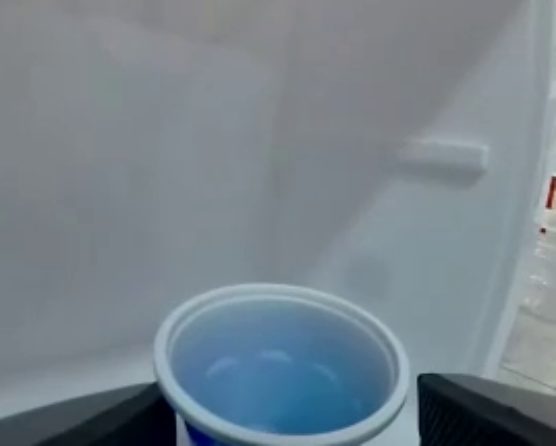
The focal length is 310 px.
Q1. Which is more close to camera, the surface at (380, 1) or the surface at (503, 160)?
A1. That would be the surface at (503, 160).

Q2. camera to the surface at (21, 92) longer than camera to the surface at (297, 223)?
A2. no

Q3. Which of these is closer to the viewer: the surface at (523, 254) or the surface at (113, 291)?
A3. Pretty sure it's the surface at (523, 254).

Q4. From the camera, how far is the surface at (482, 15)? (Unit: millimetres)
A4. Somewhere near 113 millimeters.

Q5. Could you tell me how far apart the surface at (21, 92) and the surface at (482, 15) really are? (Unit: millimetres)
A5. Looks like 218 millimeters.

